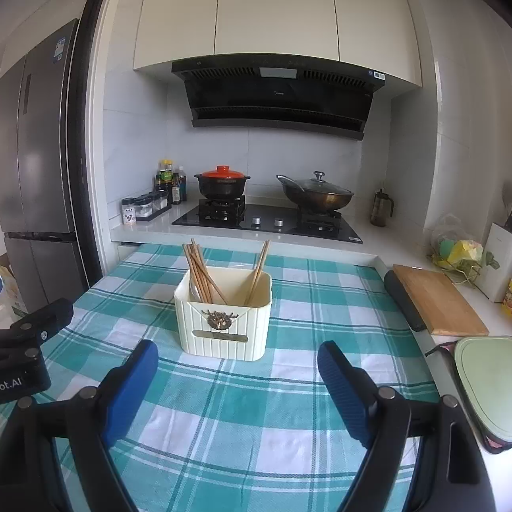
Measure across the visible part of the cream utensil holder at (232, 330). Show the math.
Actual size ≈ 15.4 cm
Opposite edges: (176, 308), (269, 317)
Apparent size = √((269 − 176)² + (317 − 308)²) = 93 px
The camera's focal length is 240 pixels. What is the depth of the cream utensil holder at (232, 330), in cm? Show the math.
Distance = focal length × actual size ÷ apparent size = 240 × 15.4 ÷ 93 = 39.7 cm
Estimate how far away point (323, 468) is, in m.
0.244
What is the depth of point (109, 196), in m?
0.858
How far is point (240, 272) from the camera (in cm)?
48.8
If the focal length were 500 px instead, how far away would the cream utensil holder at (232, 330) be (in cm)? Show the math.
Distance = focal length × actual size ÷ apparent size = 500 × 15.4 ÷ 93 = 82.8 cm
